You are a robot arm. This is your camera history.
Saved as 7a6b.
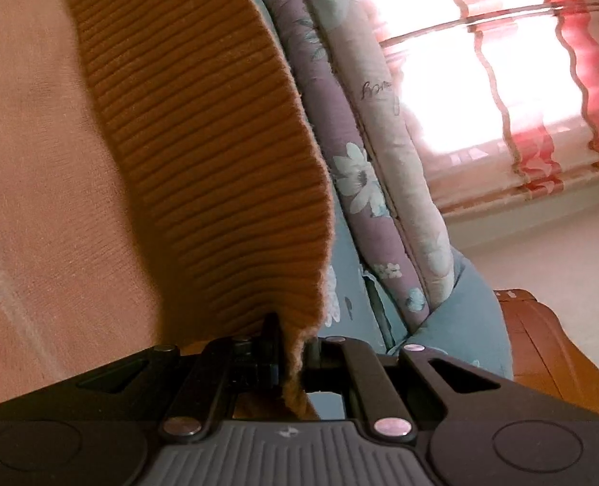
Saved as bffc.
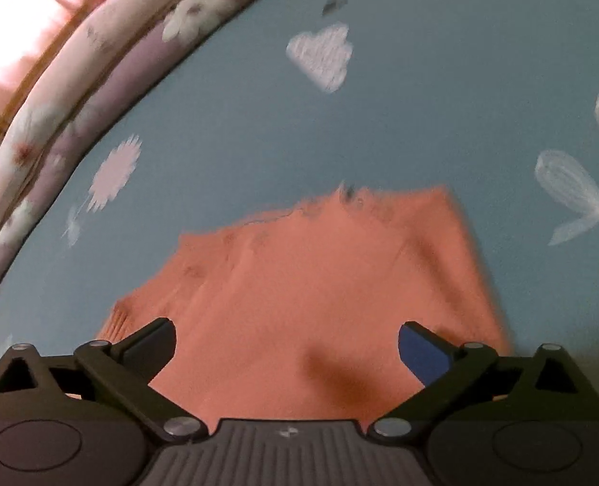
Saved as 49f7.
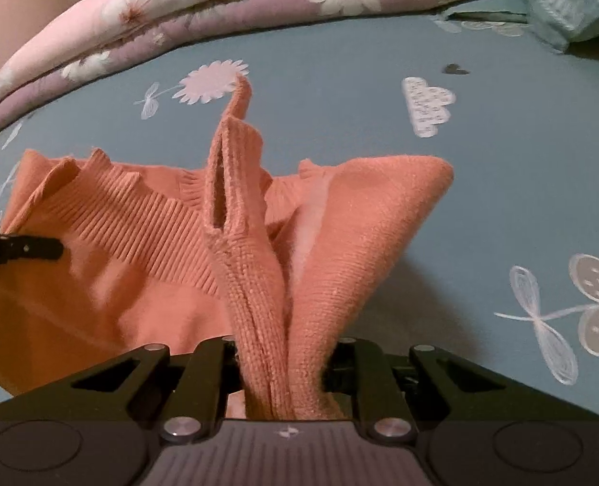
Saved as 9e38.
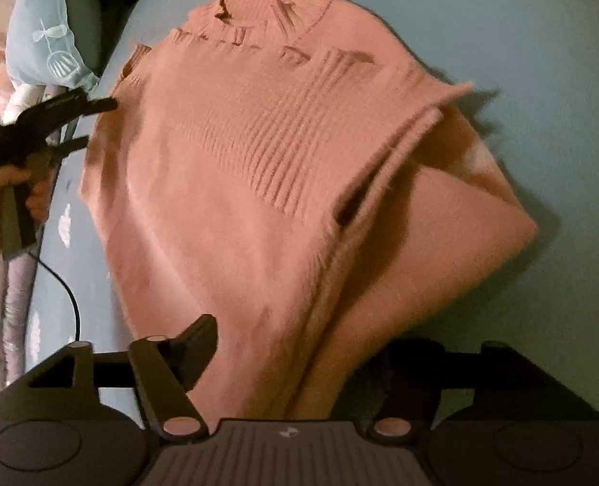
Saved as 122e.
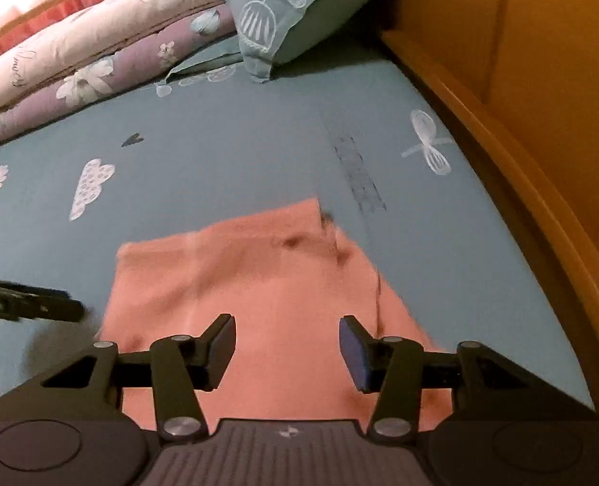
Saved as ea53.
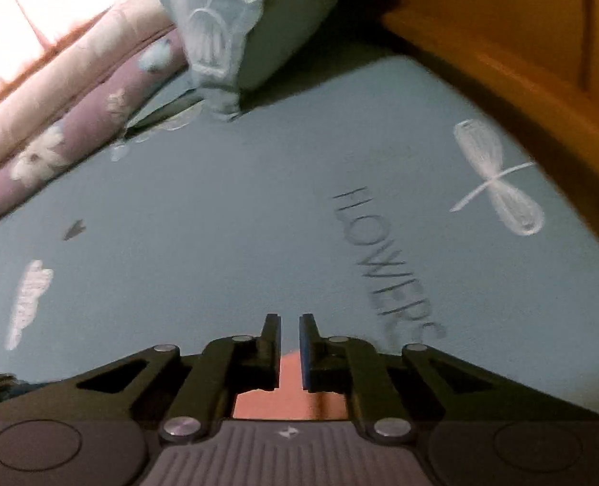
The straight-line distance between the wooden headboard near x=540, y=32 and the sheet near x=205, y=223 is 0.29 m.
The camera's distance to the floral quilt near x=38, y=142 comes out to 0.52 m.
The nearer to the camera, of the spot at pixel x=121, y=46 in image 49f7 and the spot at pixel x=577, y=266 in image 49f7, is the spot at pixel x=577, y=266 in image 49f7.
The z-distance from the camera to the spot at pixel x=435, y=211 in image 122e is 0.35 m.
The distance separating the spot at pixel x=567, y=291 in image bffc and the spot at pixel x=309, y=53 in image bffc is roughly 0.34 m.
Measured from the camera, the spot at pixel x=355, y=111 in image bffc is 0.29 m away.
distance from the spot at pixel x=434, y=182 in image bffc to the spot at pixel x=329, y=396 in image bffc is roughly 0.15 m
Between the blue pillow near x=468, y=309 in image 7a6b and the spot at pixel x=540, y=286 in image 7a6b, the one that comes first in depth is the blue pillow near x=468, y=309 in image 7a6b.
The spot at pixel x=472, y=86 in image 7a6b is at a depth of 1.83 m.
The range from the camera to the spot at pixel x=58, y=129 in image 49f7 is 0.69 m.
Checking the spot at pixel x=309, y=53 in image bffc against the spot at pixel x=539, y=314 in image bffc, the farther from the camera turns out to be the spot at pixel x=309, y=53 in image bffc.
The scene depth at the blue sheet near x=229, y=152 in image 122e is 0.46 m.
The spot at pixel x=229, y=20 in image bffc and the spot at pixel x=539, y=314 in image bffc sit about 0.65 m from each other.
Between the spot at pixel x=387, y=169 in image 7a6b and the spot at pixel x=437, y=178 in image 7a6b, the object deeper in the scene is the spot at pixel x=437, y=178 in image 7a6b.
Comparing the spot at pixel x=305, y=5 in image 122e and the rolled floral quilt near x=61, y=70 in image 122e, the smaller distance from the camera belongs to the spot at pixel x=305, y=5 in image 122e.
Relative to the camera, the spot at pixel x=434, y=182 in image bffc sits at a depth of 0.23 m.
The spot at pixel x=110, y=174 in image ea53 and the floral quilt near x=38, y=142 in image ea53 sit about 0.25 m from each other.
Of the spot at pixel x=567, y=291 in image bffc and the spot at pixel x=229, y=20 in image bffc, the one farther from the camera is the spot at pixel x=229, y=20 in image bffc.
